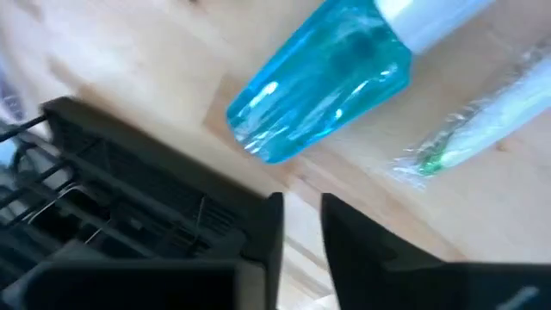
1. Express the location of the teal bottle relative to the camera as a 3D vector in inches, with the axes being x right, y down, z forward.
0.8, -1.1, 3.4
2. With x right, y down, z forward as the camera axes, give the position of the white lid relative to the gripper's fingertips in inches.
1.1, -2.1, -1.4
